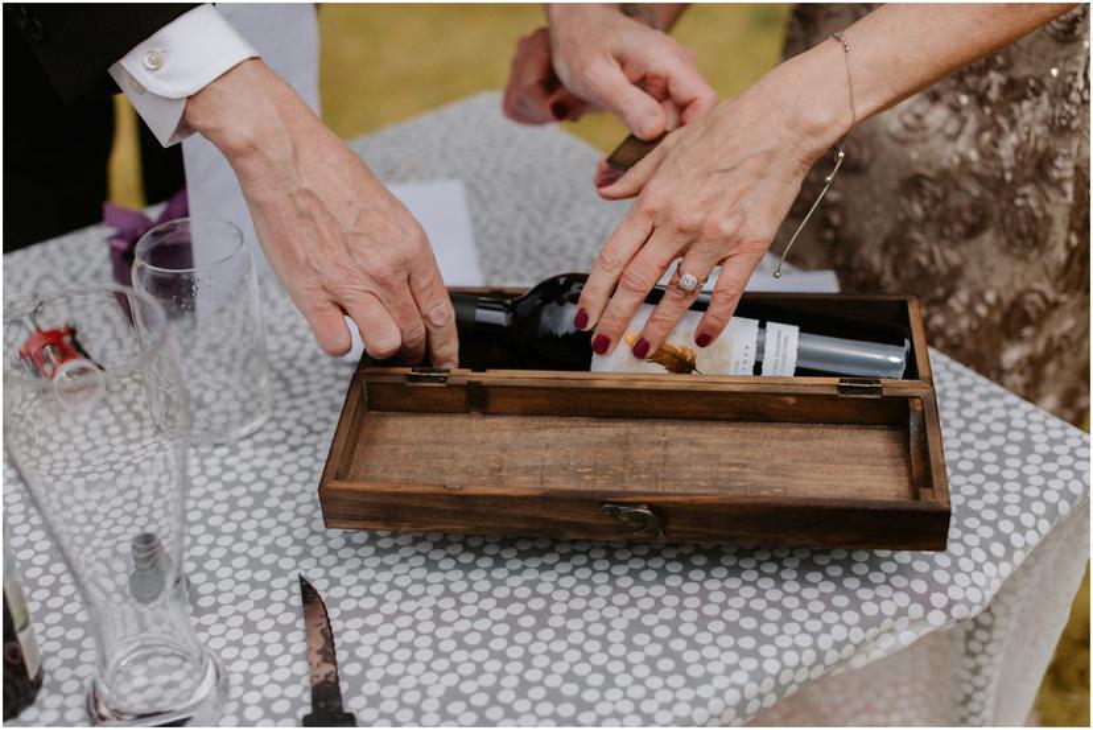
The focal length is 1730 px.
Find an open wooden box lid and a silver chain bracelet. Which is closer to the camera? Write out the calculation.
Open wooden box lid: at (647, 453), depth ~ 94.2 cm
Silver chain bracelet: at (837, 153), depth ~ 107.0 cm
Comparison: 94.2 < 107.0
Closer: open wooden box lid
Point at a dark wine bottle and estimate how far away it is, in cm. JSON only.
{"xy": [570, 349], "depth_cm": 101.1}
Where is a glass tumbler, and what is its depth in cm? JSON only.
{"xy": [210, 321], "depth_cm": 100.6}
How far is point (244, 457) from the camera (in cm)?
100.2
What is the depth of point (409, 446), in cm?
95.5
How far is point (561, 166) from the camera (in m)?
1.330
